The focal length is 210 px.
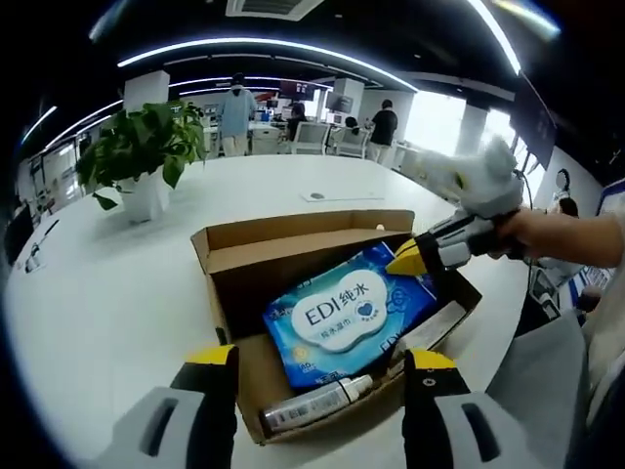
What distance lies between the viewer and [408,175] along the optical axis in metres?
4.14

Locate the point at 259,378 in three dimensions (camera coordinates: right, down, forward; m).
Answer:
(-0.067, 0.131, 0.182)

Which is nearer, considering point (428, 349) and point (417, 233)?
point (428, 349)

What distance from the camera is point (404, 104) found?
3.92m

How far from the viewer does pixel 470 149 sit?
119.60 inches

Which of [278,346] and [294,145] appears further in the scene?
[294,145]

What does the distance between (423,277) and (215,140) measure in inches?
120.00

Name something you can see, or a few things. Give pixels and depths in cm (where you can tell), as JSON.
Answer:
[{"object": "potted green plant", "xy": [141, 152]}, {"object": "open brown cardboard box", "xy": [293, 244]}, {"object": "soft blue wipes pack", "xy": [343, 313], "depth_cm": 20.3}, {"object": "small spray bottle", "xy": [312, 403], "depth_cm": 14.9}, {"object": "table", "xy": [98, 293]}]

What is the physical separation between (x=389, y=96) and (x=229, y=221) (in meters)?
6.06

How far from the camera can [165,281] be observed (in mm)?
255

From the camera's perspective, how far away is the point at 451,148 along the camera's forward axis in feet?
11.09

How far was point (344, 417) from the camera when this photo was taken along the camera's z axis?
0.16 metres

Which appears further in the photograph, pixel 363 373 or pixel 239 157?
pixel 239 157

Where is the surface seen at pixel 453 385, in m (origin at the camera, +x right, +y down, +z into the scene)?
(0.057, 0.056, 0.062)

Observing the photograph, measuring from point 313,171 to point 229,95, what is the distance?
7.201ft

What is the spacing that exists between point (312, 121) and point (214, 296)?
9.019 feet

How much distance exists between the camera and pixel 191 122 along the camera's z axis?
37.1 cm

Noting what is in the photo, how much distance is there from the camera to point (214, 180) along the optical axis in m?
0.60
